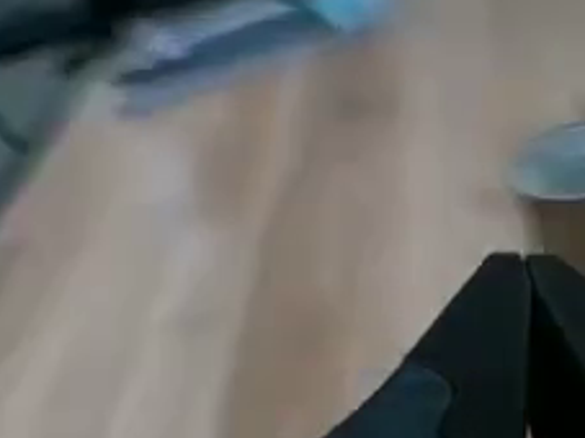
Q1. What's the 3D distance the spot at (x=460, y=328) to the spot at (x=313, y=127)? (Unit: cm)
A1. 42.3

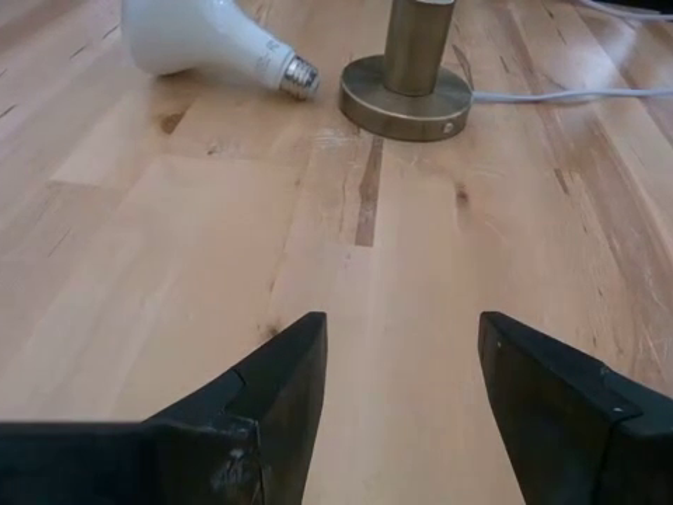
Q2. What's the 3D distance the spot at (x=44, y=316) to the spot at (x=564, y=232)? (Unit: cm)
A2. 25.9

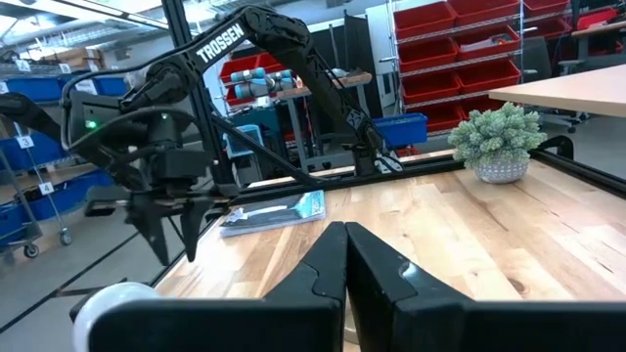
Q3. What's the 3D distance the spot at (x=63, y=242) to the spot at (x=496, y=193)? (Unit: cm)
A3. 380.3

